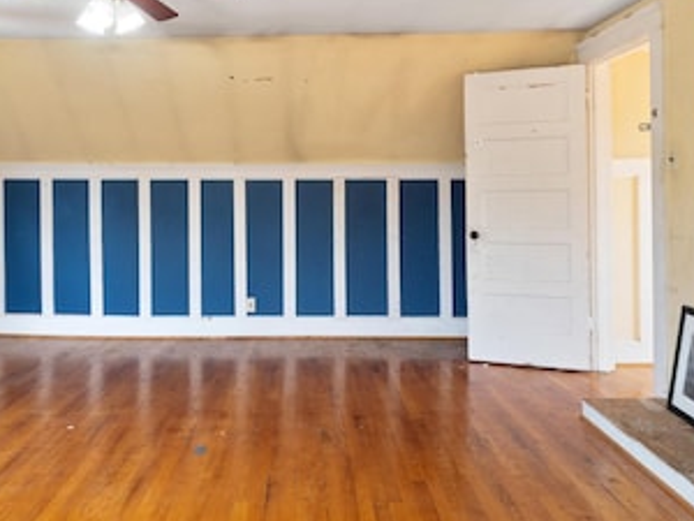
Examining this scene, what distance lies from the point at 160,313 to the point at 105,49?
7.48ft

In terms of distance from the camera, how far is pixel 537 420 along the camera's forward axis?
366 centimetres

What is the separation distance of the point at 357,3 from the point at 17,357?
3608mm

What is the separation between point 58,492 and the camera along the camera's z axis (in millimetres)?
2656

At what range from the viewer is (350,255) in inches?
213

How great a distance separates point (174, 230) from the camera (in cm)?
530

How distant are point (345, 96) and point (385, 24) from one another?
0.82m

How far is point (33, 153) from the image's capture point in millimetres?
5063

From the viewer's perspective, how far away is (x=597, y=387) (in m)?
4.26

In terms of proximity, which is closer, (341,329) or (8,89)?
(8,89)

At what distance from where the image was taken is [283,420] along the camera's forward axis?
355 centimetres

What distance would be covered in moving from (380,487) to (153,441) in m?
1.19

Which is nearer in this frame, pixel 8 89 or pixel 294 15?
pixel 294 15

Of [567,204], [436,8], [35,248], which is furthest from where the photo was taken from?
[35,248]

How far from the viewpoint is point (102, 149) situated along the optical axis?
5057 millimetres

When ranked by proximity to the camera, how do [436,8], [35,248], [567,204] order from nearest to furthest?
[436,8]
[567,204]
[35,248]

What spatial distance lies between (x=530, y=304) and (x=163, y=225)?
3028mm

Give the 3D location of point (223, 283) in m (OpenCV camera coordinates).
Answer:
(-1.10, 0.17, 5.36)

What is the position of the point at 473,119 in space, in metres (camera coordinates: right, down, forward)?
(0.89, -1.05, 4.53)

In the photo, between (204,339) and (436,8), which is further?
(204,339)

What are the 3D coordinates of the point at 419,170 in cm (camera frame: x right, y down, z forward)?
(59, -80, 533)

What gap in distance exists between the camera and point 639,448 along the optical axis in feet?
10.2

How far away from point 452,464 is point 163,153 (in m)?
3.45
